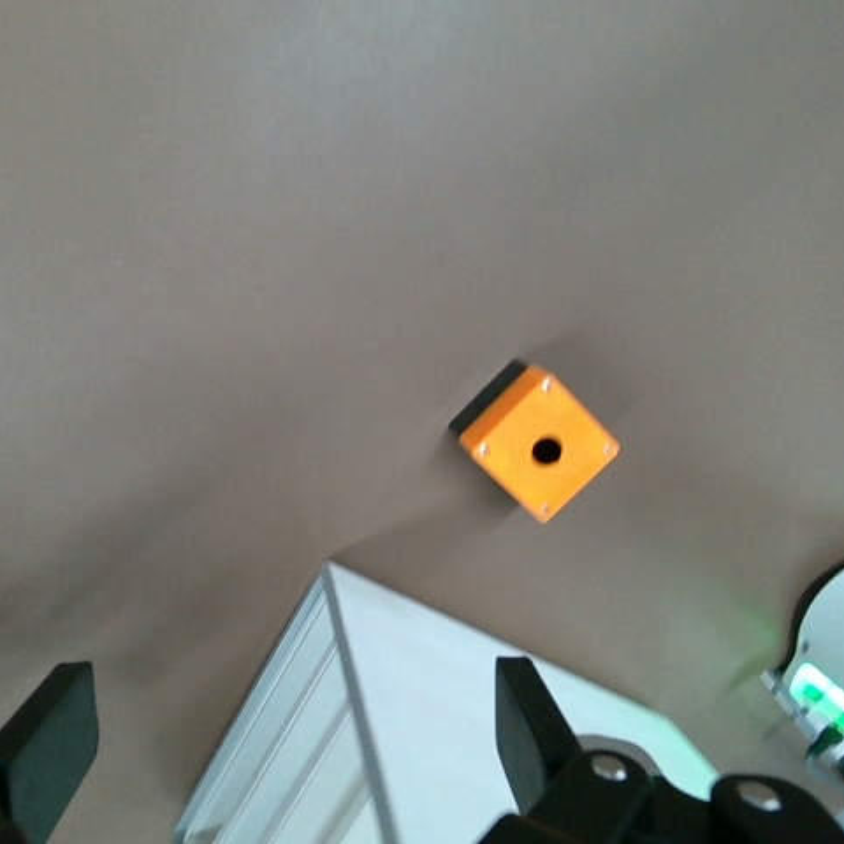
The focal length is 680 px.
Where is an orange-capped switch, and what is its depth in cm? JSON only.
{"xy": [524, 429], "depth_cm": 44.9}
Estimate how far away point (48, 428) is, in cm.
47.9
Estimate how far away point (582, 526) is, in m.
0.544
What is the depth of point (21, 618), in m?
0.518
